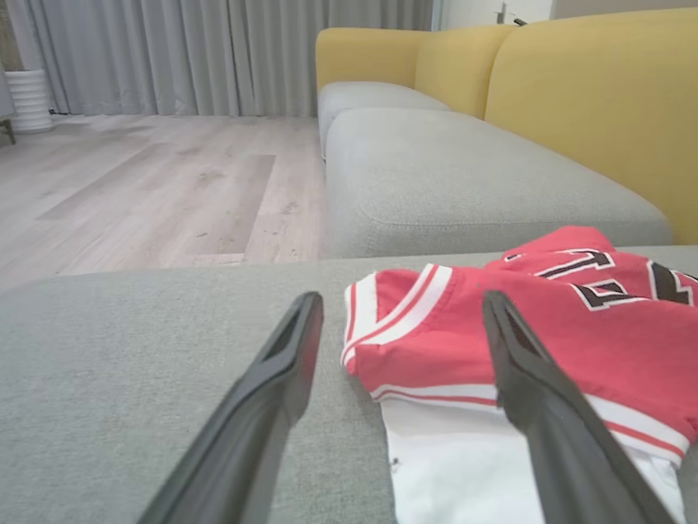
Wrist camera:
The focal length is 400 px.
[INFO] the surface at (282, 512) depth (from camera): 17 cm
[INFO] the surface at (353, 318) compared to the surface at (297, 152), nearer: the surface at (353, 318)
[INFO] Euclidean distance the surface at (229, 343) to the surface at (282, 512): 13 cm
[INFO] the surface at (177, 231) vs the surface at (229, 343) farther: the surface at (177, 231)
